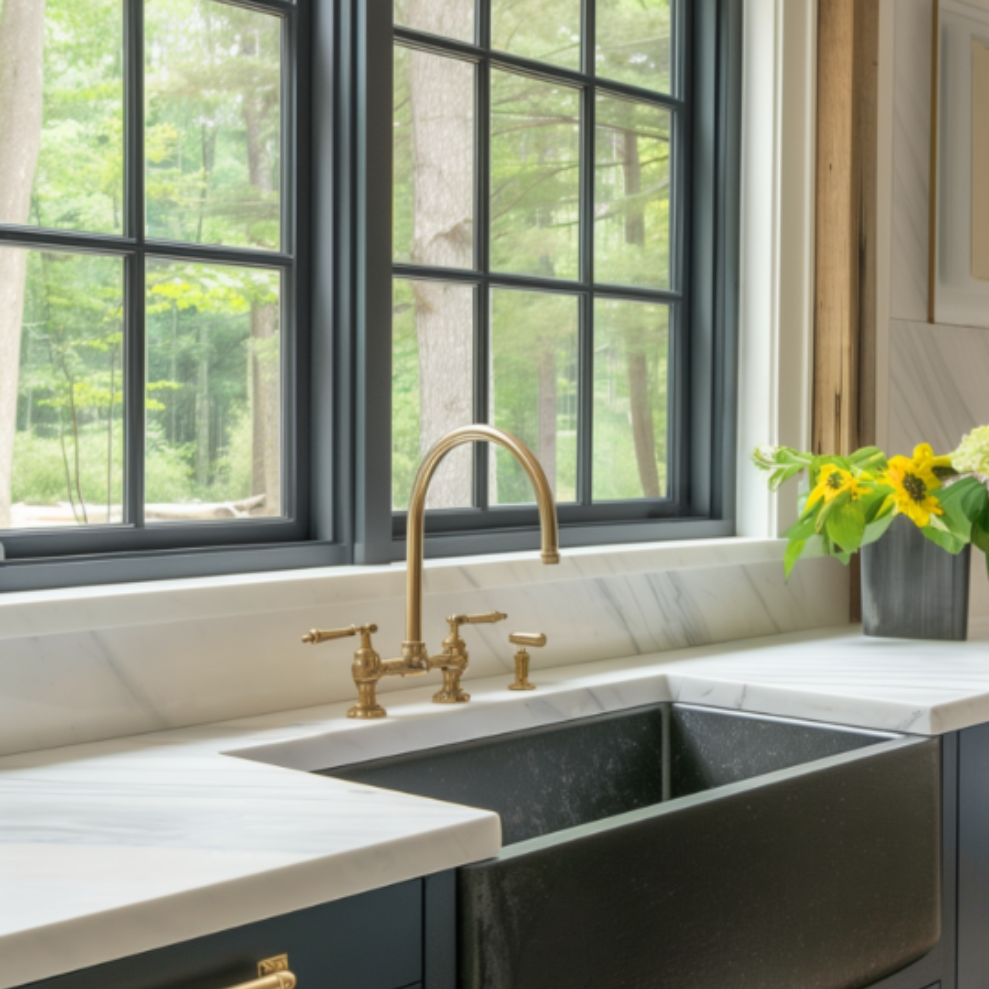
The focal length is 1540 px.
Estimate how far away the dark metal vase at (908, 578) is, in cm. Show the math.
Opposite edges: (903, 516), (903, 638)
Actual size ≈ 21.4 cm
Apparent size = 638 - 516 = 122 px
Depth = focal length * actual size / apparent size = 1540 * 21.4 / 122 = 270.1 cm
